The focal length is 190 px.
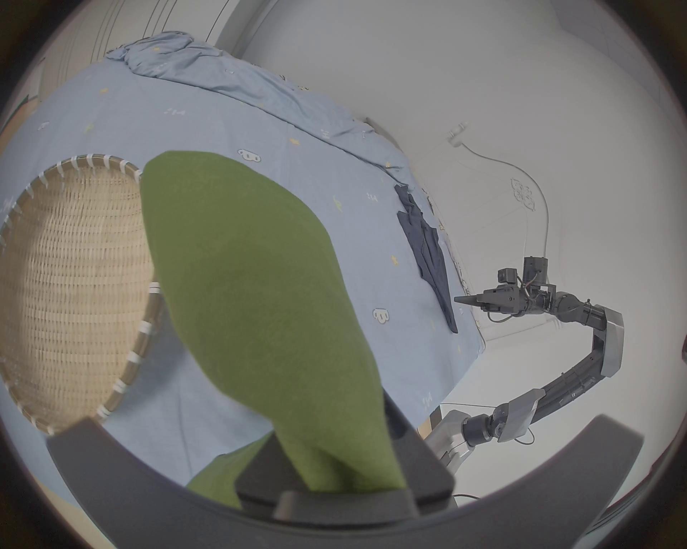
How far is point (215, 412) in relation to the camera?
0.496ft

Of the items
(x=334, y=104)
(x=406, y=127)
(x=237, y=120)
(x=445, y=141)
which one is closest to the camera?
(x=237, y=120)

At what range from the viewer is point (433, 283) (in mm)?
635

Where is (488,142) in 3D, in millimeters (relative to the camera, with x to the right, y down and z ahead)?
(946, -856, 841)

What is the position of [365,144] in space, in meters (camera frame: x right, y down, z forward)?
(0.101, -0.566, 0.699)

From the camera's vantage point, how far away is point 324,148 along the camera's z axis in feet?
1.798

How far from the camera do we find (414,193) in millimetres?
1018

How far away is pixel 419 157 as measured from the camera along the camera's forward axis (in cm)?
125.1

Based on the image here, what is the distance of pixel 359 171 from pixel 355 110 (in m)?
1.204

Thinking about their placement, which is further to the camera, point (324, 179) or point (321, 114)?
point (321, 114)

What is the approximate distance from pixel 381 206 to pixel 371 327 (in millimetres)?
445

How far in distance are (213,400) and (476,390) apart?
4.177 ft

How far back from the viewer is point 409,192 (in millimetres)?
958

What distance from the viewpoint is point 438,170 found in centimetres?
112.9

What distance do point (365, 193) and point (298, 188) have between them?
278 mm

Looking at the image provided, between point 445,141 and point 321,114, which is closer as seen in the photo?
point 321,114

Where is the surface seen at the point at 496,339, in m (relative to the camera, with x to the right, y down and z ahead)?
(0.826, 0.348, 0.783)

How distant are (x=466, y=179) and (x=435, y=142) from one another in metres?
0.449

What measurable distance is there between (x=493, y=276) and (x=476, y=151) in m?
0.825

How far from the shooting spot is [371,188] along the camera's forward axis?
643mm

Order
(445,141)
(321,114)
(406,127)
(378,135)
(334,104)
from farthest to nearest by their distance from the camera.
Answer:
(406,127) → (445,141) → (378,135) → (334,104) → (321,114)

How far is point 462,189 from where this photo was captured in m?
1.001

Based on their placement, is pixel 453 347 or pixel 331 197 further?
pixel 453 347
